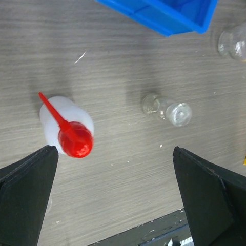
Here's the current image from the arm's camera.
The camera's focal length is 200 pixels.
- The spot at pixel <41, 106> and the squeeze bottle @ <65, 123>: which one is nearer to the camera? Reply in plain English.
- The squeeze bottle @ <65, 123>, I think.
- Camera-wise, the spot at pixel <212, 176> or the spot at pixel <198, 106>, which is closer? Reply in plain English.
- The spot at pixel <212, 176> is closer.
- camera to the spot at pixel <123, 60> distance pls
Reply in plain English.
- The spot at pixel <123, 60> sits about 34.3 cm away.
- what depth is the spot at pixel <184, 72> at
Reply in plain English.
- Depth: 40.4 cm.
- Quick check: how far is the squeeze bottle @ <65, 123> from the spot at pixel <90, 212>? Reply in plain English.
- It's about 27.5 cm.
